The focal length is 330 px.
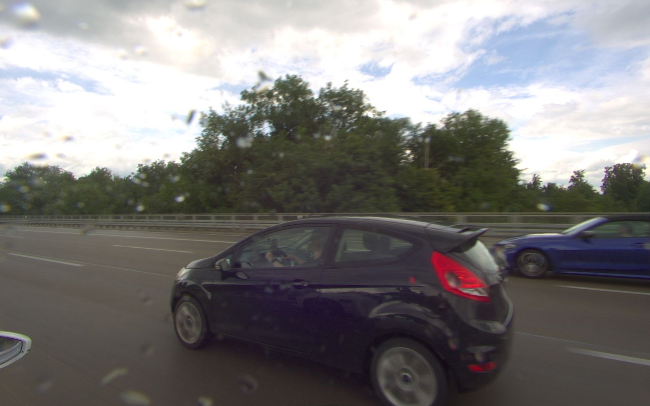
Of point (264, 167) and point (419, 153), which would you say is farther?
point (419, 153)

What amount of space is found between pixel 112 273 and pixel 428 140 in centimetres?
3398

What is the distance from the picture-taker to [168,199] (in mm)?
37939

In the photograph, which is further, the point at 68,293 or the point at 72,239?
the point at 72,239

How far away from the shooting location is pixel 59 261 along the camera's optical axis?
1064cm

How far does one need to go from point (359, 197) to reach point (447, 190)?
10068 millimetres

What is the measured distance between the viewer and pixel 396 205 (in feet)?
86.9

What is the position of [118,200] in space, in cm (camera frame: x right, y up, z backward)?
(-4306, 174, -6904)

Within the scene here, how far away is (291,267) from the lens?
333 centimetres

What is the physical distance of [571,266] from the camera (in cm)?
713

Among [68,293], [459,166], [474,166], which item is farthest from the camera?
[459,166]

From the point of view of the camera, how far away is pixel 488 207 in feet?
94.1

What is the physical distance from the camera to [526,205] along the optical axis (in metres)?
37.1

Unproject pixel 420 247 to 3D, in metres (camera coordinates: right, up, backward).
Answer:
(0.79, -0.30, -2.74)

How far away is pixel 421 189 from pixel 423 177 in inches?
42.7

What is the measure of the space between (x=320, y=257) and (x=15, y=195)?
91.9 metres

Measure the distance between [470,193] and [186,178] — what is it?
28.0 m

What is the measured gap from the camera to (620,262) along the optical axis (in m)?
6.68

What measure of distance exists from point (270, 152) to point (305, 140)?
18.7 feet

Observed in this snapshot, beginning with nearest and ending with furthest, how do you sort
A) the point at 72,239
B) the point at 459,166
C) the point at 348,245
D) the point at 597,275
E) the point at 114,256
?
the point at 348,245, the point at 597,275, the point at 114,256, the point at 72,239, the point at 459,166

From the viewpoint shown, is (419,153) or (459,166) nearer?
(419,153)

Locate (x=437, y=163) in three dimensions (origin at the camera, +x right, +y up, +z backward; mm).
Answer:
(11655, 4575, -34421)

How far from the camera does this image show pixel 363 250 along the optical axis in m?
4.09
